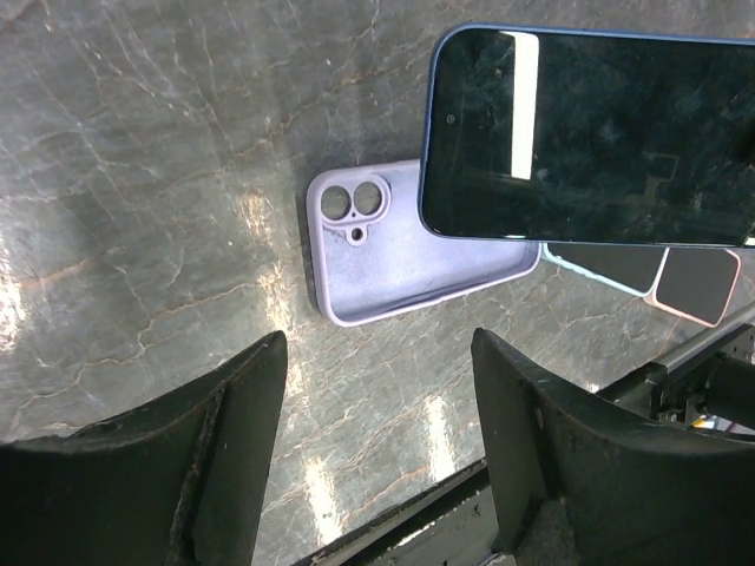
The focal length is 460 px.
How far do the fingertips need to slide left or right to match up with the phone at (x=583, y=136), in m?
Just about 0.068 meters right.
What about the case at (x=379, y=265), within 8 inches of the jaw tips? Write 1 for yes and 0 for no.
1
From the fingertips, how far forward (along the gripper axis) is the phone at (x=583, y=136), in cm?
Approx. 5.5 centimeters.
